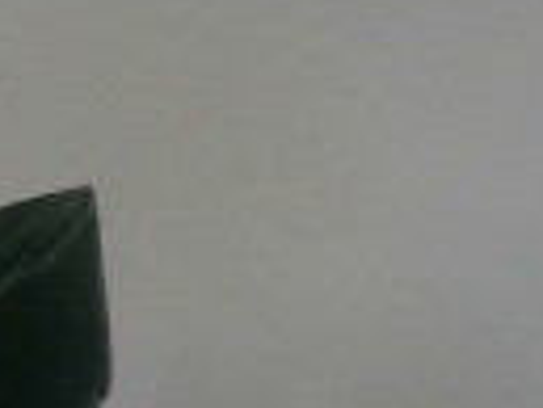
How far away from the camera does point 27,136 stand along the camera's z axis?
0.794ft

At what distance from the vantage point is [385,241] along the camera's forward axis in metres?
0.199

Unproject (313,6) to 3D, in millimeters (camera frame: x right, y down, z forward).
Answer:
(13, -59, 272)

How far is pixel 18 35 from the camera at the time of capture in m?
0.277

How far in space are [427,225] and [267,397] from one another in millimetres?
54

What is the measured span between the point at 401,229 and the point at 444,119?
40 mm

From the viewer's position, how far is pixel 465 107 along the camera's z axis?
0.230 m

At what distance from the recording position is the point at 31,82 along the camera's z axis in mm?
260

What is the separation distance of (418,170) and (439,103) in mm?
27

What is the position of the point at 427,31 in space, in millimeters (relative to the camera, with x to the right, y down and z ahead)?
(45, -49, 256)

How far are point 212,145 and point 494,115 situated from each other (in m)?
0.070

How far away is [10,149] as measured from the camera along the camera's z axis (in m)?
0.239

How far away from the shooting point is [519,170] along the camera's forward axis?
0.210 m

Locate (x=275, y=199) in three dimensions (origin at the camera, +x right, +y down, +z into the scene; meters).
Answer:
(0.002, -0.001, 0.213)

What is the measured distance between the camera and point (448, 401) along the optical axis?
168 mm

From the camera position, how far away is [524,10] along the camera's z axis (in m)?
0.259

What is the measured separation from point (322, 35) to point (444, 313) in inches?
4.18
